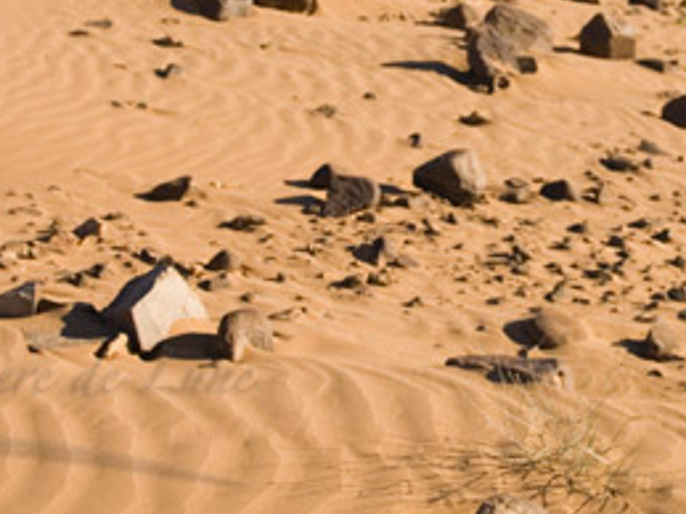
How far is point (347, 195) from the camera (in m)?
7.004
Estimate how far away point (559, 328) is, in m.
5.547
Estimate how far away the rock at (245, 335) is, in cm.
498.8
